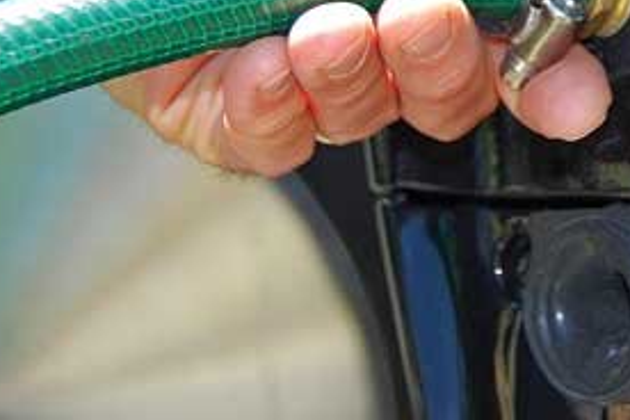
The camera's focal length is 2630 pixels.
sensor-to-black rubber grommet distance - 516 millimetres.
